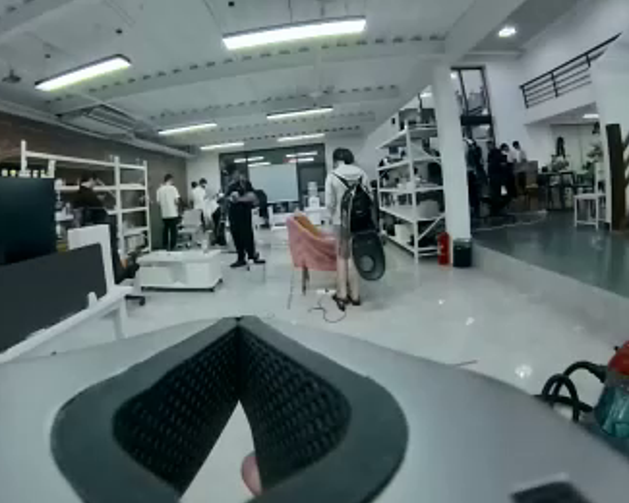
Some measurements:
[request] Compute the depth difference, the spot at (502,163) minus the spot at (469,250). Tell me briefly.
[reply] 2.6 feet more distance.
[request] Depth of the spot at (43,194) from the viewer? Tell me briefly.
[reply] 2.5 feet, roughly.
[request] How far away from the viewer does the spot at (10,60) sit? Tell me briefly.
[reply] Looks like 5.1 feet.
